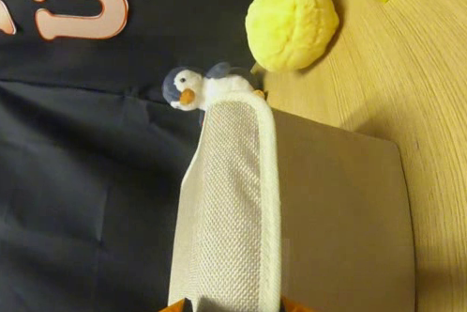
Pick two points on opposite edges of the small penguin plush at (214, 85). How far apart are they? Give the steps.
Actual size: about 18.5 cm
Edge pixels: (162, 91), (252, 82)
Size in pixels = sqrt((252 - 162)^2 + (91 - 82)^2) = 90 px
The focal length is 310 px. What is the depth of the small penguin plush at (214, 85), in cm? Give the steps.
Distance from the camera = focal length * actual size / size in pixels = 310 * 18.5 / 90 = 63.7 cm
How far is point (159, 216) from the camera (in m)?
1.069
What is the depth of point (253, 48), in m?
0.430
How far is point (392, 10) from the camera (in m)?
0.280
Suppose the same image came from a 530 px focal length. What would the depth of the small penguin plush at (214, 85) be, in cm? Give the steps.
Distance from the camera = focal length * actual size / size in pixels = 530 * 18.5 / 90 = 108.9 cm
